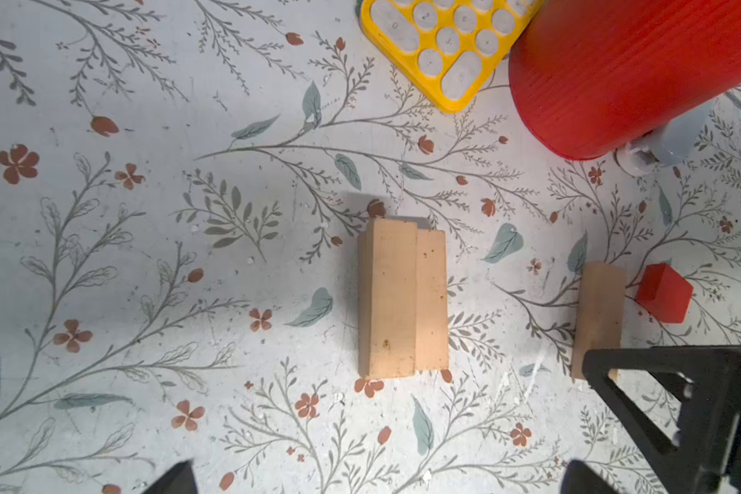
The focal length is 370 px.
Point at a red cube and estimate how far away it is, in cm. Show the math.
Position in the image: (664, 293)
Edge pixels: (640, 285), (690, 301)
Size in the image = √((690 − 640)² + (301 − 285)²) = 52 px
Physical size ≈ 3.6 cm
Distance from the camera = focal length × physical size / size in the image = 370 × 3.6 / 52 = 25.6 cm
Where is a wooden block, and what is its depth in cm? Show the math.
Position in the image: (602, 286)
Edge pixels: (576, 319), (621, 324)
Size in the image = √((621 − 576)² + (324 − 319)²) = 45 px
Physical size ≈ 2.9 cm
Distance from the camera = focal length × physical size / size in the image = 370 × 2.9 / 45 = 23.8 cm
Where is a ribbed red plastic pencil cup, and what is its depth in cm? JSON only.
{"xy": [668, 21], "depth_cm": 17.0}
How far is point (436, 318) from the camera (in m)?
0.210
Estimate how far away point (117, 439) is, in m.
0.173
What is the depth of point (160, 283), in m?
0.185
